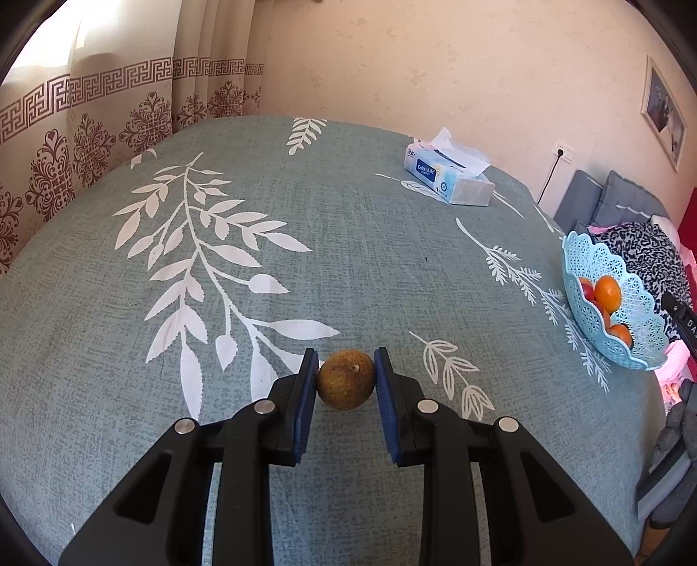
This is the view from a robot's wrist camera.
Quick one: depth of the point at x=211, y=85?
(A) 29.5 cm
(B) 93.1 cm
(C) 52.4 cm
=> C
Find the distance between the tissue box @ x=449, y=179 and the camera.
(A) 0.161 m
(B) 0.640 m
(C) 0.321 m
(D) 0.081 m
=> C
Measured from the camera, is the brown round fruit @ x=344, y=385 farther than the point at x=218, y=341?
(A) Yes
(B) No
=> B
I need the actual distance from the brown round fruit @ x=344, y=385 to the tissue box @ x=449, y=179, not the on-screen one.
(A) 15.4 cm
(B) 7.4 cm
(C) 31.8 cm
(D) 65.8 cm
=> C
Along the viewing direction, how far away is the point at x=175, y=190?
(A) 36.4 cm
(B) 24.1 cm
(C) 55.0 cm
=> B
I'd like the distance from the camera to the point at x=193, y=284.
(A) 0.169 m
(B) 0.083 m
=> A
